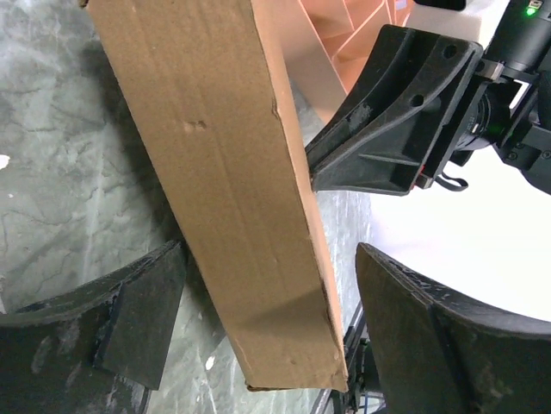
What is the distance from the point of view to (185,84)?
4.33 inches

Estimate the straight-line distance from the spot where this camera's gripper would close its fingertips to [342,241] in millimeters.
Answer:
307

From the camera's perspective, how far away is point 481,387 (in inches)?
2.38

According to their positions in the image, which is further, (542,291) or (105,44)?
(542,291)

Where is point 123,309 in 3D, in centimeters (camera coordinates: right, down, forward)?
(-4.1, 2.7, 9.1)

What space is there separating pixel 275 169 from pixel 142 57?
56mm

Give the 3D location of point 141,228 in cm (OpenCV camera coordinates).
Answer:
(-6.0, 0.9, 15.1)

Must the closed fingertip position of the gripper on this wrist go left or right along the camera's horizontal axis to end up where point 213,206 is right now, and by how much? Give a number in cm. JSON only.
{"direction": "left", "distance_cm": 2.5}

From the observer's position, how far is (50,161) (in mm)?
117

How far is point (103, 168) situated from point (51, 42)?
0.05 m

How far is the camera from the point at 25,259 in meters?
0.11

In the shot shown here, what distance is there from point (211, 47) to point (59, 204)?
76 millimetres

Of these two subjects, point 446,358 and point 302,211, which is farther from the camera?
point 302,211

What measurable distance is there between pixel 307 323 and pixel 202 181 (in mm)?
75

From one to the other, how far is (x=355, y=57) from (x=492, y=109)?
17.7cm

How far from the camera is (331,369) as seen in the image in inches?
6.10

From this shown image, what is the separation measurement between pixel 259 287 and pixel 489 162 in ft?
1.96

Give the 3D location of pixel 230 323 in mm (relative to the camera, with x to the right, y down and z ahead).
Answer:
(-20, 52, 153)

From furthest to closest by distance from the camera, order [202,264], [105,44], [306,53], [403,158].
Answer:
1. [306,53]
2. [403,158]
3. [202,264]
4. [105,44]

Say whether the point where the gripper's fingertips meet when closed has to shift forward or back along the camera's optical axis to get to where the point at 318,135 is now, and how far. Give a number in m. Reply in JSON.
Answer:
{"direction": "forward", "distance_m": 0.062}

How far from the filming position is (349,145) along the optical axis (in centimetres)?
20.2

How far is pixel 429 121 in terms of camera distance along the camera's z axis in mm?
212

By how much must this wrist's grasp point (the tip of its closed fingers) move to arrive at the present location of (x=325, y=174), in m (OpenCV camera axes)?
(0.029, -0.040, 0.054)

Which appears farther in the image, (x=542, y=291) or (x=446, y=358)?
(x=542, y=291)

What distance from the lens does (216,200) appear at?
12.7 cm

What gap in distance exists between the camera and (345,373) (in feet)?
0.51

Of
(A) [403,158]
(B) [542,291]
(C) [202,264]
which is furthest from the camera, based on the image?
(B) [542,291]
